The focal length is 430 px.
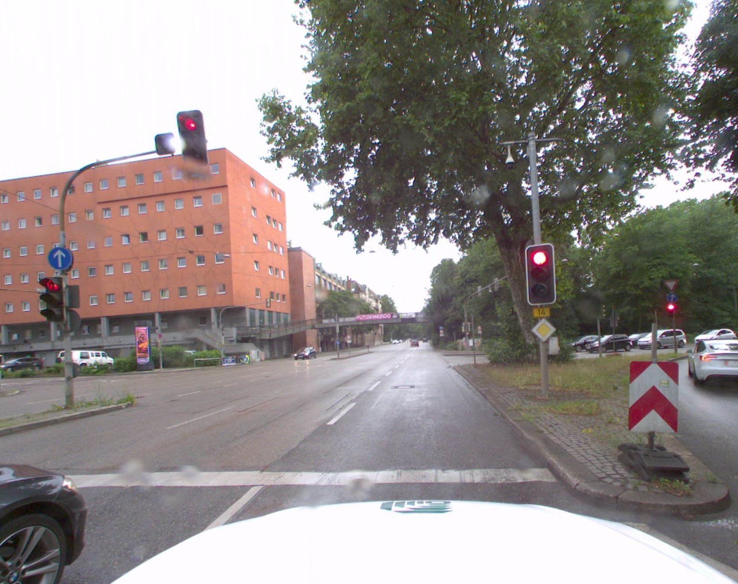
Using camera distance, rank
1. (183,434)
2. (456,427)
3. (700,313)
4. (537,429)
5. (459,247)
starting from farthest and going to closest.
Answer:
1. (700,313)
2. (459,247)
3. (183,434)
4. (456,427)
5. (537,429)

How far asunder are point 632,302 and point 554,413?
57023 mm

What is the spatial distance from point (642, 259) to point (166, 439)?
59.1 metres

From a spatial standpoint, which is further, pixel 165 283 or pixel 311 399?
pixel 165 283

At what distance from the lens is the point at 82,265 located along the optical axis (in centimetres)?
6494

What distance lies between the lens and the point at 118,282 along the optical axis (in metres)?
63.1

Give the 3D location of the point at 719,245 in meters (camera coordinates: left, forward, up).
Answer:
(-46.26, 53.53, 6.16)

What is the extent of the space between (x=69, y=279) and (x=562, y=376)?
232 feet

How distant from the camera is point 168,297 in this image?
200 feet

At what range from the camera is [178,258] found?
202 feet

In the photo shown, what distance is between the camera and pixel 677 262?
5030 cm

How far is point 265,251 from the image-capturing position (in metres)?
68.5

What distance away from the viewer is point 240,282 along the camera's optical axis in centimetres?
6075

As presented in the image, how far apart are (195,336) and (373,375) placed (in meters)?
42.0

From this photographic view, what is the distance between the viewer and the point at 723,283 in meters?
56.0

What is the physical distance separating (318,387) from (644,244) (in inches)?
2106

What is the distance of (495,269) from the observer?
56620 millimetres

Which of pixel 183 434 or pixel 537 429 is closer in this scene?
pixel 537 429

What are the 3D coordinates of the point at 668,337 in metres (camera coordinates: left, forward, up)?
(-25.68, 34.42, -3.81)

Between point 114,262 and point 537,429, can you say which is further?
point 114,262

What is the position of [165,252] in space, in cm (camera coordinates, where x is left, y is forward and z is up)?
(2693, 6166, 488)

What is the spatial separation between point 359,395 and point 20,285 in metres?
73.7

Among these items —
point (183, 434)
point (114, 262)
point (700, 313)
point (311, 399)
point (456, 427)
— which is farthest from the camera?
point (114, 262)
